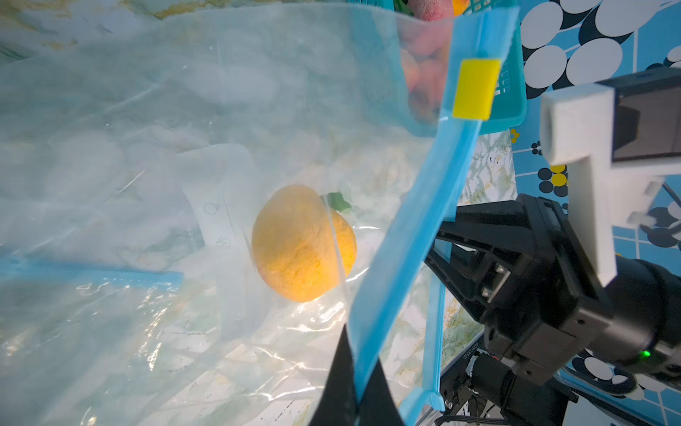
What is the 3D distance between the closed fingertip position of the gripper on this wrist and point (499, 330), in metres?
0.101

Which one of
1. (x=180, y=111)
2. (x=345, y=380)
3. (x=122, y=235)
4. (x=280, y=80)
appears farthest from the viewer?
(x=280, y=80)

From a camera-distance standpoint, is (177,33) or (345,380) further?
(177,33)

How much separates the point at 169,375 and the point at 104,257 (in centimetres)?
11.4

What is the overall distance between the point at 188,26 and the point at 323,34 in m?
0.147

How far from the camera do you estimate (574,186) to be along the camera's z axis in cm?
12.7

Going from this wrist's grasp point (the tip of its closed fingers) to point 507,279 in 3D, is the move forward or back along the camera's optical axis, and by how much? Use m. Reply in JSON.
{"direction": "forward", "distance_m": 0.046}

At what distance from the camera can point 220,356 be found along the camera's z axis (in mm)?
238

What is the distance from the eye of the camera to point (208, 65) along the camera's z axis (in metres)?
0.234

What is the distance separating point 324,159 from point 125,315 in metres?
0.232

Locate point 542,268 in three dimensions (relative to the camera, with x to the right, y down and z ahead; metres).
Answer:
(0.106, 0.036, 0.132)

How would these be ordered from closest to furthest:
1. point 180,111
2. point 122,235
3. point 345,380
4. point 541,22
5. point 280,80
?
point 345,380 < point 122,235 < point 180,111 < point 280,80 < point 541,22

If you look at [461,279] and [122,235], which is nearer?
[461,279]

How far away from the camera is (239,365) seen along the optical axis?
24.7 cm

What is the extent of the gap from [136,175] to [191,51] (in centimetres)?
11.9

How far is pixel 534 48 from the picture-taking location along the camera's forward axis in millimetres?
524

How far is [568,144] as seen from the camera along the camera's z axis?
0.105 metres

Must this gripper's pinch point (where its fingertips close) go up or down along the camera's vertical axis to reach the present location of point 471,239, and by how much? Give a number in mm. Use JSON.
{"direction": "up", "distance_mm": 28}

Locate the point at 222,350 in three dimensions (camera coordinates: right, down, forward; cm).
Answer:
(-13.0, 14.2, 23.9)

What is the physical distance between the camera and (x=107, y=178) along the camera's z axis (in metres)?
0.196

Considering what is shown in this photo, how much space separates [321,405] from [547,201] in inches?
7.68

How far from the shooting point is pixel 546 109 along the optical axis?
0.354ft

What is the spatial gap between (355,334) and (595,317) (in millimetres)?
113

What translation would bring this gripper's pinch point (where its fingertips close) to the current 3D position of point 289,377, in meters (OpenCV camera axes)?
(-0.073, 0.142, 0.180)

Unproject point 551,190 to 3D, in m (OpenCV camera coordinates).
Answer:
(0.473, -0.022, 0.565)

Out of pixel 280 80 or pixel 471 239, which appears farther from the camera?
pixel 280 80

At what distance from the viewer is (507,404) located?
1.210 feet
